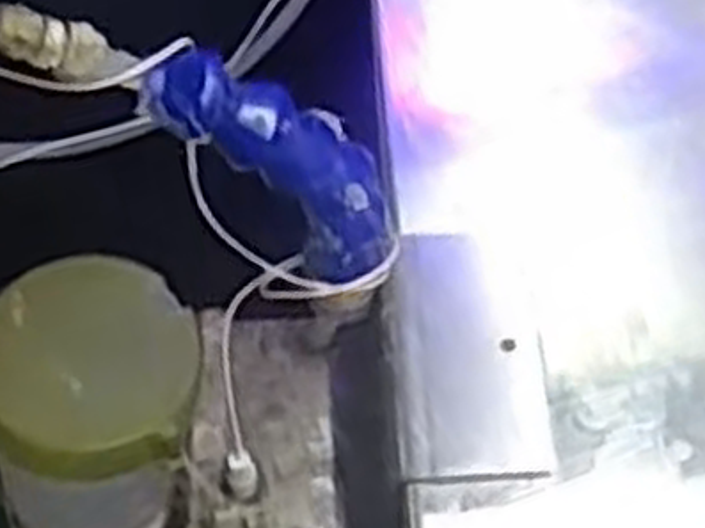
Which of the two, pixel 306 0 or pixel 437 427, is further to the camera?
pixel 306 0

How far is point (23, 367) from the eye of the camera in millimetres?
438

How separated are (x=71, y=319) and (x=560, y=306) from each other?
0.162m

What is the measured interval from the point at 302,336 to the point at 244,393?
0.031 meters

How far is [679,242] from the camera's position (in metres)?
0.459

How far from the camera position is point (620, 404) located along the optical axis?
1.401ft

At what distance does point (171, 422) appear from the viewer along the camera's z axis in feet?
1.421

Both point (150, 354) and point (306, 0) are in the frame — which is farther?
point (306, 0)

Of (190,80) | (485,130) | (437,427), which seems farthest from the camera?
(485,130)

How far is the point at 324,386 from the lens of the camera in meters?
0.489

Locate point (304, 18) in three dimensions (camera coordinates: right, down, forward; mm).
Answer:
(-20, -100, 541)

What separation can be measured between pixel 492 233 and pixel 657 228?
0.193ft

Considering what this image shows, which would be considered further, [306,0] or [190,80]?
[306,0]

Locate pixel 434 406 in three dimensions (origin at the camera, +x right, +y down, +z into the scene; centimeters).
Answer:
(2.6, 4.4, 42.4)

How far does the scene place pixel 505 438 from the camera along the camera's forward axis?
41.8 cm

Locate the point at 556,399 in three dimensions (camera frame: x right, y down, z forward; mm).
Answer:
(65, 43, 427)

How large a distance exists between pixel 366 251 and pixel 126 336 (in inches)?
3.48

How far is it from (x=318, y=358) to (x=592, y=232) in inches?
4.35

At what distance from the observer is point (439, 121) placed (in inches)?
18.44

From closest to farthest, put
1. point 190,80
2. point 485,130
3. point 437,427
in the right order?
point 190,80, point 437,427, point 485,130

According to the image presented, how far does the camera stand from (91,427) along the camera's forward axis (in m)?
0.429

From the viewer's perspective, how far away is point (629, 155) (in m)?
0.472

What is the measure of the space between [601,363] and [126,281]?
0.161 metres
